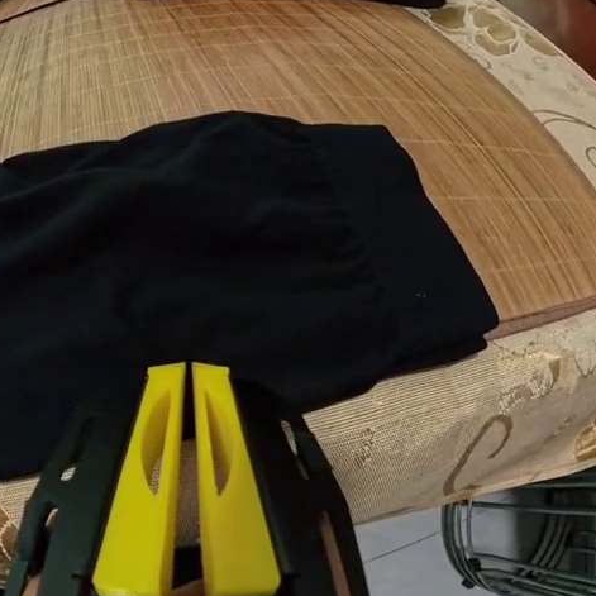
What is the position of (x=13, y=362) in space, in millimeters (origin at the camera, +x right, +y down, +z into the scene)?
(-187, 35, 180)

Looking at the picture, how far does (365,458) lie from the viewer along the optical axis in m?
0.218

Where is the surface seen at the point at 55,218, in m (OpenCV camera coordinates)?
(-0.175, -0.070, 0.224)

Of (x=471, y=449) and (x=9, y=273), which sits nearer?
(x=9, y=273)

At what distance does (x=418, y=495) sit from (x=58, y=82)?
61.1 cm

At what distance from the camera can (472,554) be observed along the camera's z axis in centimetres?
74.2

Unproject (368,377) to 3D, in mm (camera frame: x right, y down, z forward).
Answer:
(47, 49, 226)

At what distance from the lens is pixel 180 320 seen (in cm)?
21.4

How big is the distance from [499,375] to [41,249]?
1.184 ft

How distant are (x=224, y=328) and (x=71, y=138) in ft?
0.902

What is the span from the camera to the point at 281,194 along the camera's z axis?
266 mm

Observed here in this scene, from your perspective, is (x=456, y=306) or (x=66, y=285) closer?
(x=66, y=285)

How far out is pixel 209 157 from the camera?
0.263 meters

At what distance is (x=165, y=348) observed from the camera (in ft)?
0.673

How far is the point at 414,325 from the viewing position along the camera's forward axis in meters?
0.243

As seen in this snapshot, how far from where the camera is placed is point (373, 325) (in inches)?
9.38

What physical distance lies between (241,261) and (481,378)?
0.648 ft

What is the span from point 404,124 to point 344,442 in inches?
14.42

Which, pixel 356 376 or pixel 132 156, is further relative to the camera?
pixel 132 156

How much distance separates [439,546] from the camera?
841 mm

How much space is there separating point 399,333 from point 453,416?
0.075 m
